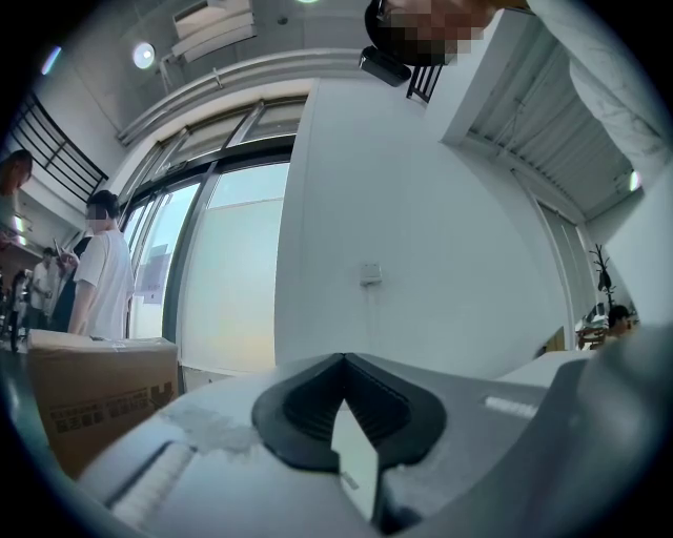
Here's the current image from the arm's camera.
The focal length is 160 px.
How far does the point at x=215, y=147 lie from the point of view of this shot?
135.2 cm
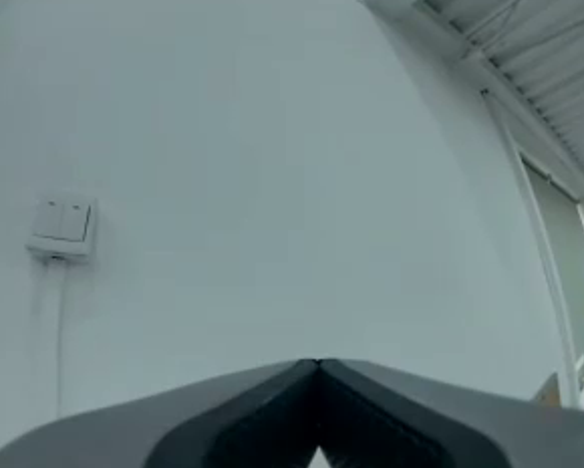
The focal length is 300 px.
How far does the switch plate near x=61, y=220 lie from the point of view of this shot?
36.1 cm
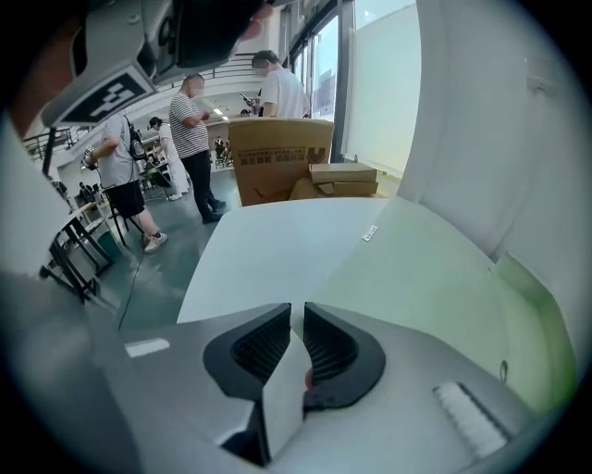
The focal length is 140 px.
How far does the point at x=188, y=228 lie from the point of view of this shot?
148.0 cm
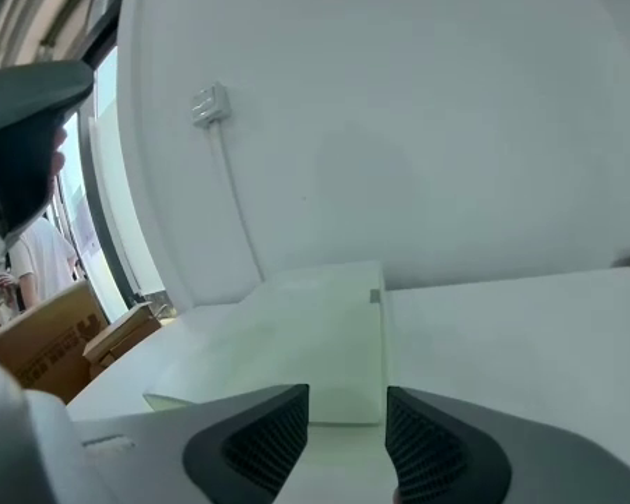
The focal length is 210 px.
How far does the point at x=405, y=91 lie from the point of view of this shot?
35.5 cm
